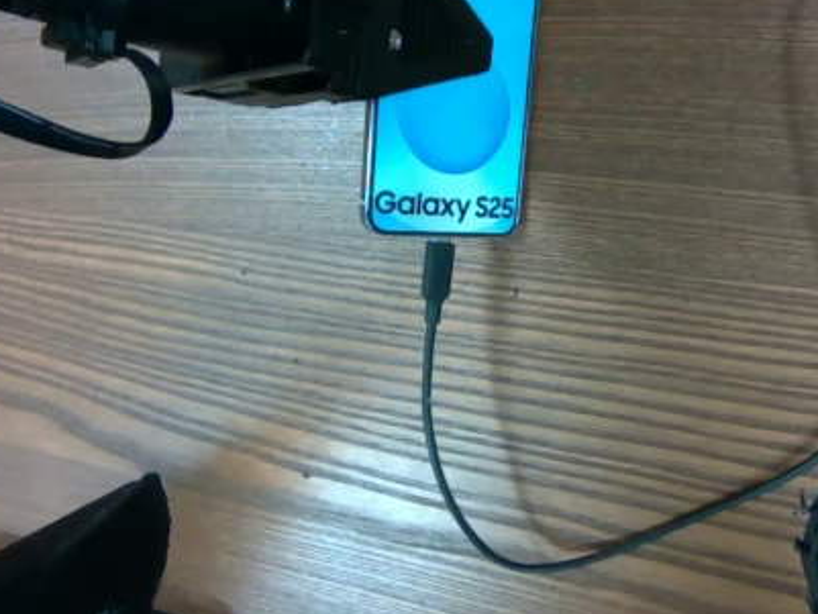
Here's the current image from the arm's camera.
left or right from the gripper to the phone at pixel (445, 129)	left
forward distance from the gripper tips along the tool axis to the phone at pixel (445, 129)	212 millimetres
